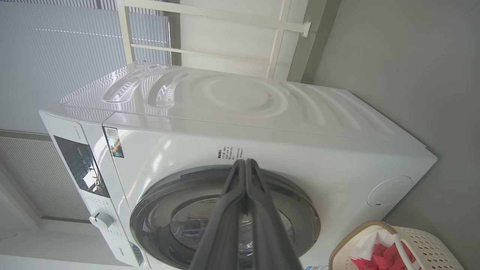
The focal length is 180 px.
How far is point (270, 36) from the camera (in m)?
1.161
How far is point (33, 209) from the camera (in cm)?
180.7
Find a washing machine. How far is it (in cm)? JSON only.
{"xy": [154, 129], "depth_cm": 34.4}
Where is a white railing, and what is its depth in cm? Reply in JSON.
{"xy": [280, 24], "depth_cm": 107.2}
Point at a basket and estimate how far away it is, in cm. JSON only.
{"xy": [432, 254], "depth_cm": 32.6}
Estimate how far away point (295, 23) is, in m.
1.076
